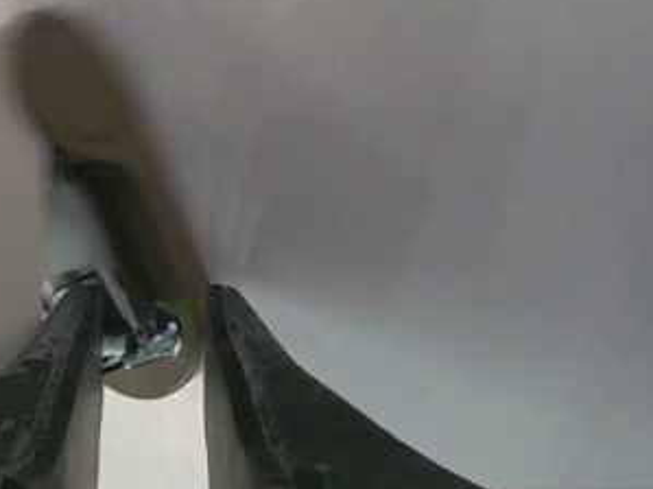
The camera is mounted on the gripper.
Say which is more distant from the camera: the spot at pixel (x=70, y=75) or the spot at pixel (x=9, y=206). the spot at pixel (x=70, y=75)
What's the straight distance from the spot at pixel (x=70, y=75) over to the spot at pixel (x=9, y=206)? around 31 millimeters
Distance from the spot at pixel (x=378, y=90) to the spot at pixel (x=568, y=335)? around 44 millimeters
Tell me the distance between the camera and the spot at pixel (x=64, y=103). around 145 millimeters
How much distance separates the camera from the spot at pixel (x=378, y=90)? around 142 millimeters
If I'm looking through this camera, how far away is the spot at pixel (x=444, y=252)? around 144 millimeters
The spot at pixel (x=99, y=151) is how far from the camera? around 147 millimeters
